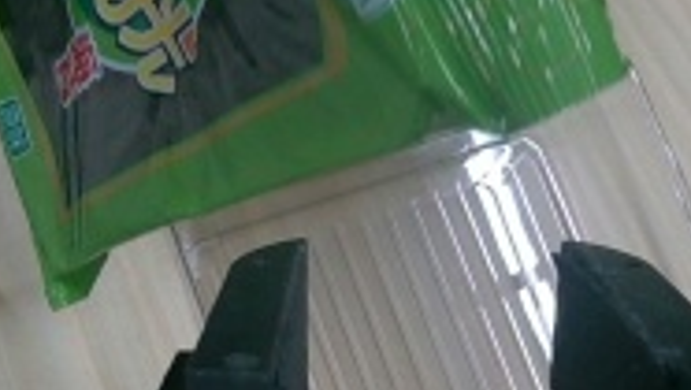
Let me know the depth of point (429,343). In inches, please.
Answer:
12.0 inches
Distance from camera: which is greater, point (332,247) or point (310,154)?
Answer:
point (332,247)
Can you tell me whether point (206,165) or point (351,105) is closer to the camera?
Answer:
point (351,105)
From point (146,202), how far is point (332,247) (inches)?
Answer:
6.3 inches
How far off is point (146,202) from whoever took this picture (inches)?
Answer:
6.1 inches
